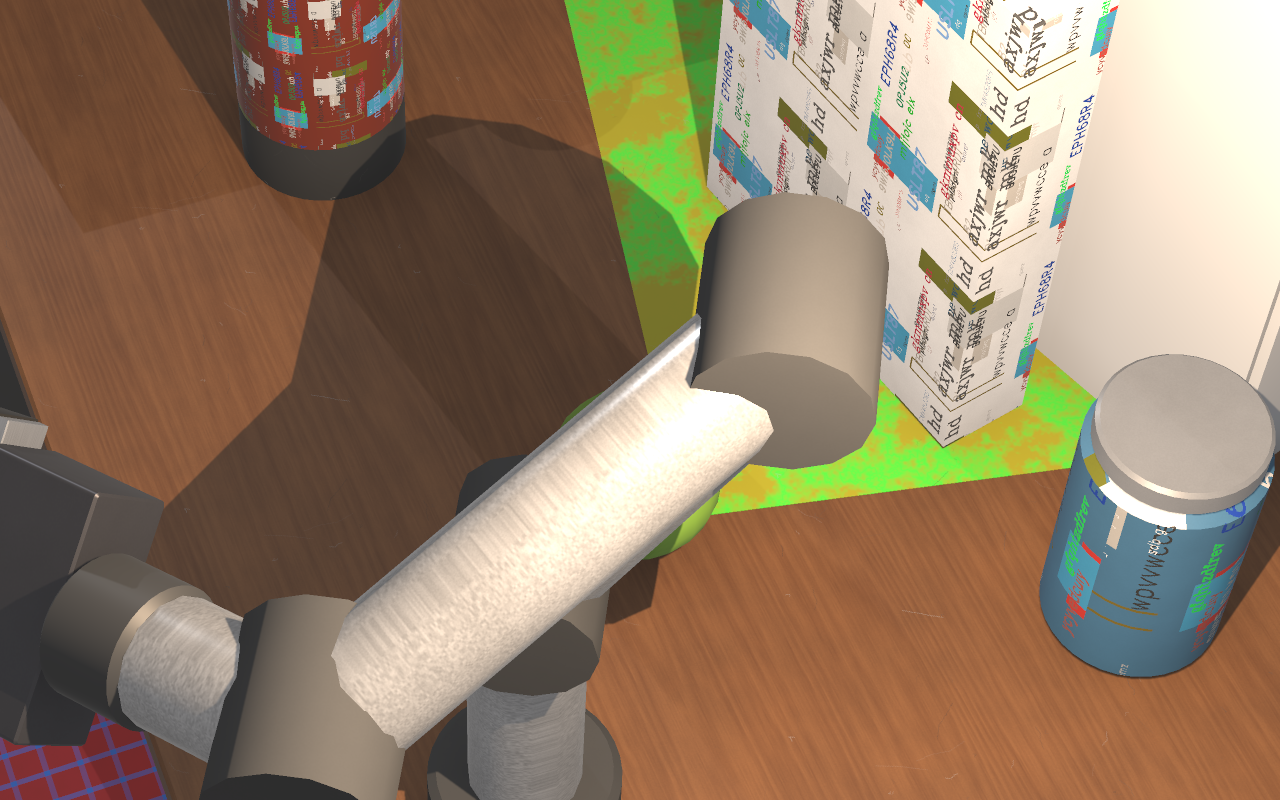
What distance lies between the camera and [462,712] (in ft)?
4.315

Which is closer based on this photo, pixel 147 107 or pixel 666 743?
pixel 666 743

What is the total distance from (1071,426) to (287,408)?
1.296ft

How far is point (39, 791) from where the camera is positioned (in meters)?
2.349

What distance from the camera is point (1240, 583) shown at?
1415 mm

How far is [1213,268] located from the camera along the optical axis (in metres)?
1.346

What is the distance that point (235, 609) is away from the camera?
1.383 m

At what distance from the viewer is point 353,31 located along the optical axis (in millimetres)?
1445

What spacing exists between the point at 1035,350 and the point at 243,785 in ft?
2.090

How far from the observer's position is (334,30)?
143.9cm

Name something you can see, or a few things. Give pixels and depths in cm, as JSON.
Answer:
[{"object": "jar", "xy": [1157, 514], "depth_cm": 127.5}]

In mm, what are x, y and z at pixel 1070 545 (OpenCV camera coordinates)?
(198, 67, 1335)

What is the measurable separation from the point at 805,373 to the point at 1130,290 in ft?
1.504

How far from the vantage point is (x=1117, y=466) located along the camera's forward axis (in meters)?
1.271

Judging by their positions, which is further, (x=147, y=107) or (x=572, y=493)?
(x=147, y=107)

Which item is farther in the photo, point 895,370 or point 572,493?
point 895,370

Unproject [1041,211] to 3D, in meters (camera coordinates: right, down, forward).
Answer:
(0.185, -0.087, 1.338)

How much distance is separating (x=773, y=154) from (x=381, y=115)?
20.7cm
